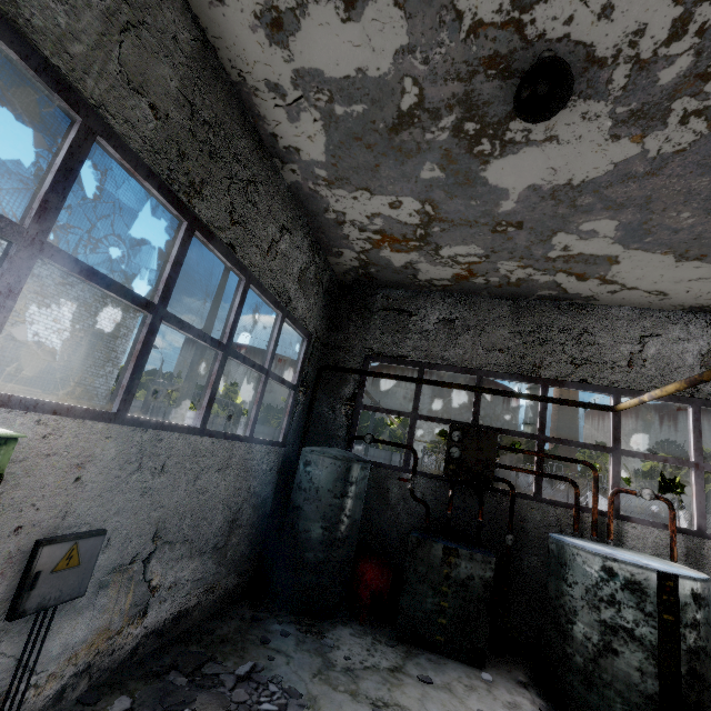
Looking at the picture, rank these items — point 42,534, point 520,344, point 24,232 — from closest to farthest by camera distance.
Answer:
point 24,232
point 42,534
point 520,344

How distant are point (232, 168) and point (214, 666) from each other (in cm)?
627

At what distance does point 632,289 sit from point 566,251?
191cm

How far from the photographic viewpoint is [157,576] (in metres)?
4.32

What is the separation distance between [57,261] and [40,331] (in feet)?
91.9

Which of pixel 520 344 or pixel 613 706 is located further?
pixel 520 344

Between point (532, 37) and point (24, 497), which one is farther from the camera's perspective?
point (532, 37)

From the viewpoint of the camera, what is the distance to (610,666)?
457cm

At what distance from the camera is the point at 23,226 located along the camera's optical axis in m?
2.67

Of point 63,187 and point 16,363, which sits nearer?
point 63,187

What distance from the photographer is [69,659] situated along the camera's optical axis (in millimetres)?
3371

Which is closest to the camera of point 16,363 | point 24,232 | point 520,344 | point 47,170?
point 24,232

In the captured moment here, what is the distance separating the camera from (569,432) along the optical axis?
64500 millimetres

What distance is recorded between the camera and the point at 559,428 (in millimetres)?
65438

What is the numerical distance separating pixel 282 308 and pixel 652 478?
3681 centimetres

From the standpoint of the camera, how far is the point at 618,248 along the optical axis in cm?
593

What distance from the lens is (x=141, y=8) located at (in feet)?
10.6

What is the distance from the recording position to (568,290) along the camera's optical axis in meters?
7.45

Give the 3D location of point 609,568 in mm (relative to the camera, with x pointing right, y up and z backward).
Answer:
(3487, -2922, -4883)

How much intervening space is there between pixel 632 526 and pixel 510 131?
693 cm

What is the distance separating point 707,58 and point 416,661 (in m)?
8.02

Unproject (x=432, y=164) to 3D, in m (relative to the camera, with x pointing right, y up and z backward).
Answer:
(1.10, 2.72, -5.07)

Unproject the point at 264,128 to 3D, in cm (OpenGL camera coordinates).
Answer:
(-129, 323, -505)
